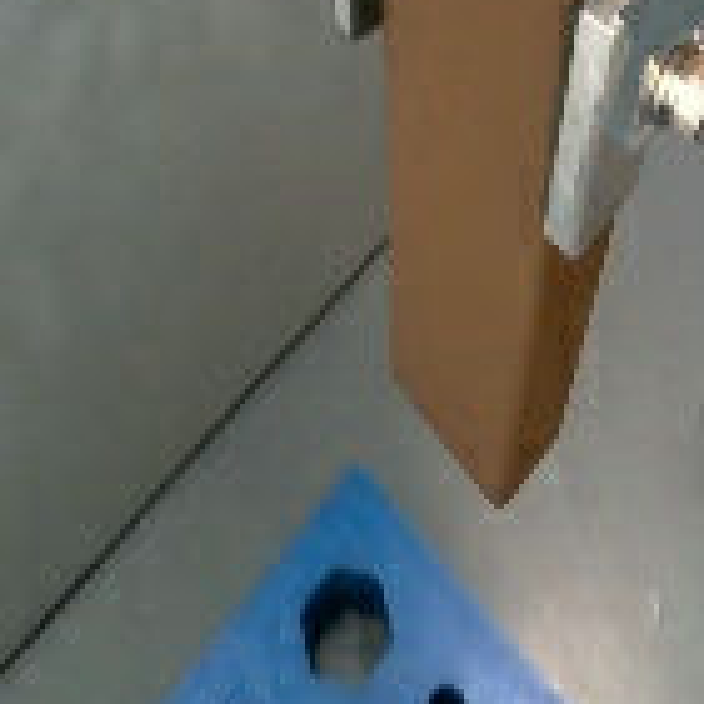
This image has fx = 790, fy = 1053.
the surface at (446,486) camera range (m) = 0.449
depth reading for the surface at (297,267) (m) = 0.484
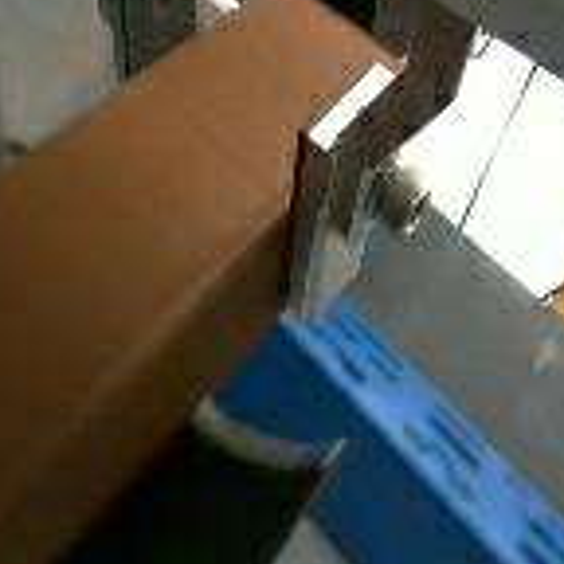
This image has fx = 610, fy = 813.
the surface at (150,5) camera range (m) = 0.136
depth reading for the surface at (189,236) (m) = 0.108
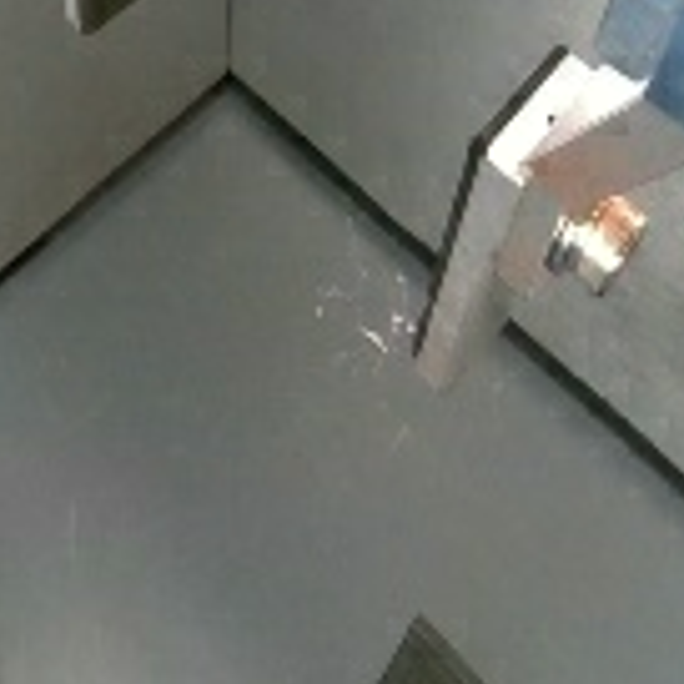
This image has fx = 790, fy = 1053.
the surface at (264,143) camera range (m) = 0.394
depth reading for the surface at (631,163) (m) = 0.107
